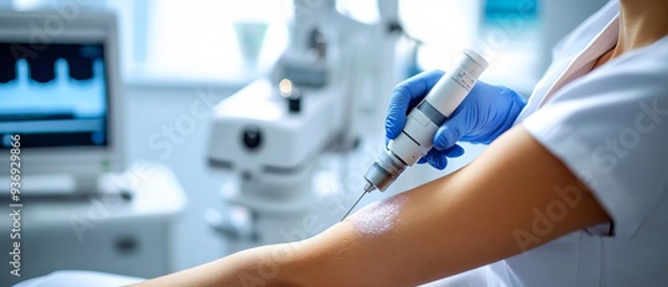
Q: Which of these two is further from the camera: the spot at pixel (2, 15), the spot at pixel (494, 104)?
A: The spot at pixel (2, 15)
Q: Pick the nearer of the blue nitrile glove and the spot at pixel (665, 96).
A: The spot at pixel (665, 96)
Q: So how far away from us is the laser handpiece in this picture?
A: 38.5 inches
Q: How far is the laser handpiece at (425, 122) to the blue nitrile glove at (464, 119)?
A: 2.1 inches
Q: Estimate depth: the spot at pixel (633, 99).
A: 33.2 inches
